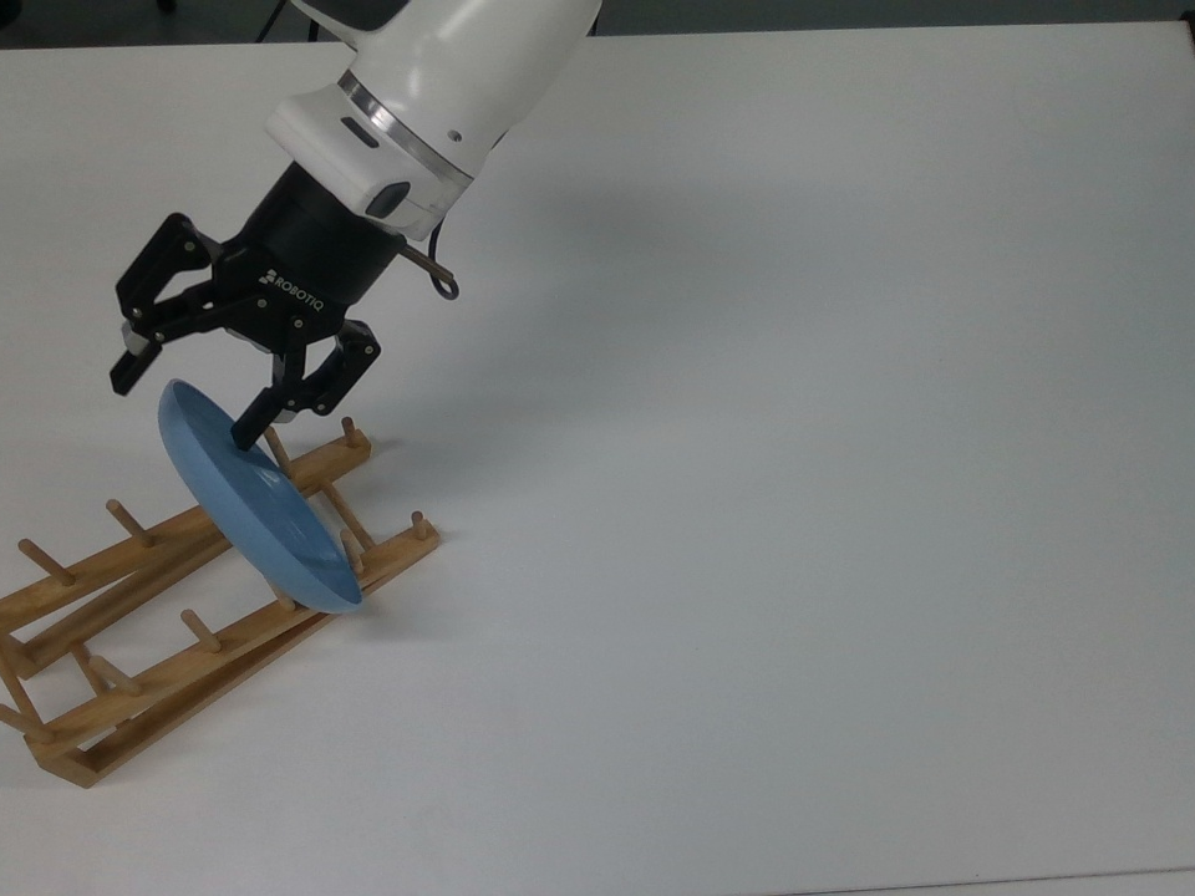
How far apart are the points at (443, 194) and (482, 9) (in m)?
0.097
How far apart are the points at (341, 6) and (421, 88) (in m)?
0.063
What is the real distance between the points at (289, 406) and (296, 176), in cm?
14.3
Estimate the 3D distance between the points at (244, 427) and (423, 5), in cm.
27.1
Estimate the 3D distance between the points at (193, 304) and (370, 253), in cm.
10.3
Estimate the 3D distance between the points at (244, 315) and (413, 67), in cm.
16.4
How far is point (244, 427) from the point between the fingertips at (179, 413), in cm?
4.0
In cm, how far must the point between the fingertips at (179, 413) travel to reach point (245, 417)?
4.1
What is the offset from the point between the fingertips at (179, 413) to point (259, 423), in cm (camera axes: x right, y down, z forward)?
4.3, 0.6, 1.4
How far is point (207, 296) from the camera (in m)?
0.631
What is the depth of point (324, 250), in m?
0.591
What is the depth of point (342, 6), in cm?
57.2
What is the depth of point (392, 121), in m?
0.566
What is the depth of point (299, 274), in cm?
59.4
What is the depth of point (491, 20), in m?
0.552
